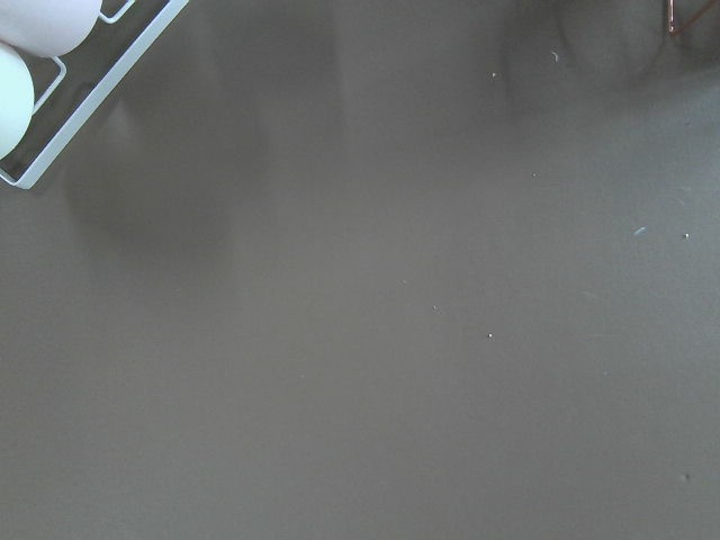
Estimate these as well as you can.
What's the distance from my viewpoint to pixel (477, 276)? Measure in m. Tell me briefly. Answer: 0.362 m from the camera.
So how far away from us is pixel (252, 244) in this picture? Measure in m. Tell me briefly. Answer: Maybe 0.365 m.
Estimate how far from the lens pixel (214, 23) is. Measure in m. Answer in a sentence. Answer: The camera is 0.377 m from pixel (214, 23).
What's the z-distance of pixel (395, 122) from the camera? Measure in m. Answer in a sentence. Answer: I'd estimate 0.370 m.
